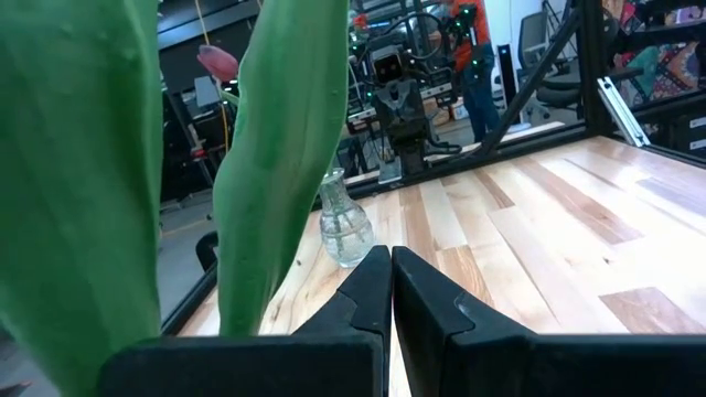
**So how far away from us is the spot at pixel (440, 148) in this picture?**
80.1 centimeters.

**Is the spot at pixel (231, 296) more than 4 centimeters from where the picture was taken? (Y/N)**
Y.

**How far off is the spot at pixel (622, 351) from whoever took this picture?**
3.5 centimeters.

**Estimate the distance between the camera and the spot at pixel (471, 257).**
44.0 centimeters.

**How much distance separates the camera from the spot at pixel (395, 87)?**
56.1 centimeters.

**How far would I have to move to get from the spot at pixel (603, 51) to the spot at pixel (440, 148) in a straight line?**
34.1 centimeters.

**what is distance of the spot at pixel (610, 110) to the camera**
64.3 centimeters.

